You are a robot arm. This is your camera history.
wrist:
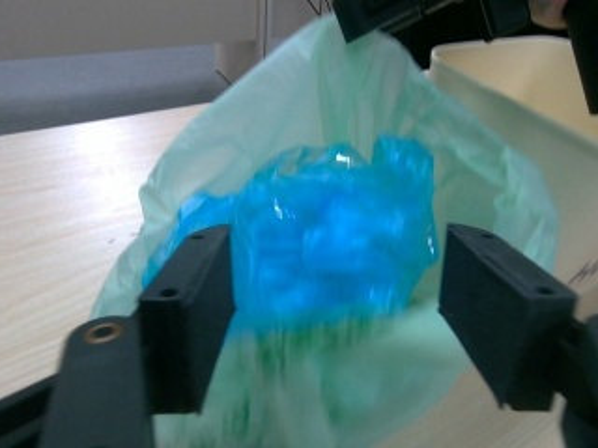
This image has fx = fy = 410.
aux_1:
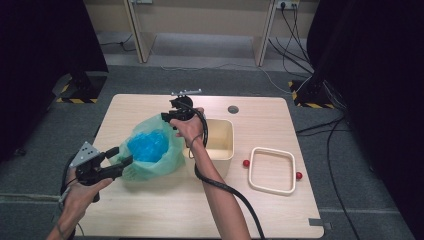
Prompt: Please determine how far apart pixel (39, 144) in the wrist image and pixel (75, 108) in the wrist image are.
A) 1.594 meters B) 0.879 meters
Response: A) 1.594 meters

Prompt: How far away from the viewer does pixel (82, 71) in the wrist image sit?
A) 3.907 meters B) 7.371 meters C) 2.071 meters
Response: C) 2.071 meters

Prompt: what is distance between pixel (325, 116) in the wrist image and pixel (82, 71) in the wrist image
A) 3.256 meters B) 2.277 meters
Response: B) 2.277 meters

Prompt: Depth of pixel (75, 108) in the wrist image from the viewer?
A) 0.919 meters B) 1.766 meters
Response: B) 1.766 meters

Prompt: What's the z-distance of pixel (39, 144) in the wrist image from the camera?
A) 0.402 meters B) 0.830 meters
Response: A) 0.402 meters

